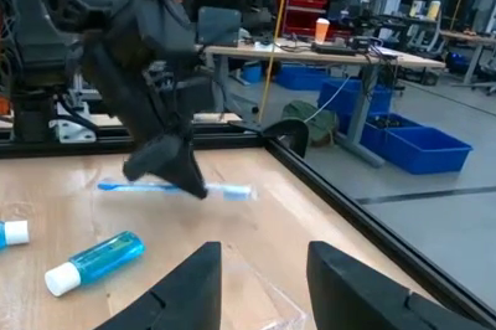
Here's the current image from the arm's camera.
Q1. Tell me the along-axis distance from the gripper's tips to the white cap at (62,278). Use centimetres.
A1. 19.0 cm more.

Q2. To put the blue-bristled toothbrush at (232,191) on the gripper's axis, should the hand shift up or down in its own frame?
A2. You'd move down.

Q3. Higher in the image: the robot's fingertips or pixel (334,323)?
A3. In the image, the robot's fingertips appear higher than pixel (334,323).

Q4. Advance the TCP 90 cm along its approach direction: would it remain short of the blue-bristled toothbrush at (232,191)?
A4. no

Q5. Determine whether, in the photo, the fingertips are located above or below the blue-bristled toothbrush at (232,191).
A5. The fingertips appear below the blue-bristled toothbrush at (232,191) in the photo.

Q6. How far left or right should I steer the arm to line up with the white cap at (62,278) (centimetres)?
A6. Should be 14.7 cm left.

